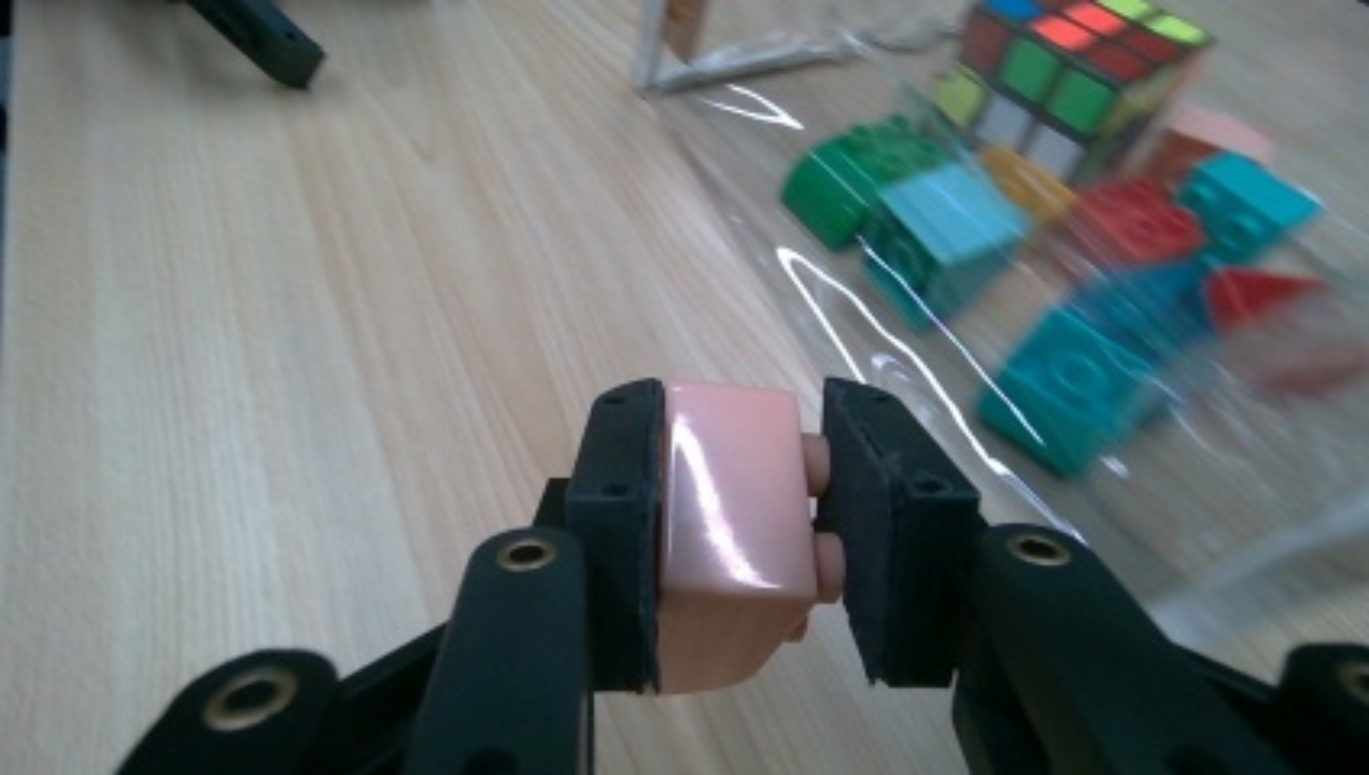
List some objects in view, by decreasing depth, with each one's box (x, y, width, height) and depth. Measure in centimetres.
green toy block: [936, 65, 52, 64], 23.1 cm
teal toy block: [781, 116, 165, 136], 22.4 cm
yellow toy block: [978, 145, 97, 81], 22.3 cm
red toy block: [1065, 178, 139, 90], 21.7 cm
green toy block: [1001, 39, 61, 64], 21.2 cm
blue toy block: [1179, 152, 142, 113], 21.1 cm
rubik's cube: [936, 0, 278, 181], 20.5 cm
blue toy block: [1065, 258, 149, 110], 20.0 cm
red toy block: [1204, 268, 123, 65], 19.8 cm
teal toy block: [862, 161, 168, 165], 18.8 cm
blue toy block: [978, 307, 184, 171], 18.2 cm

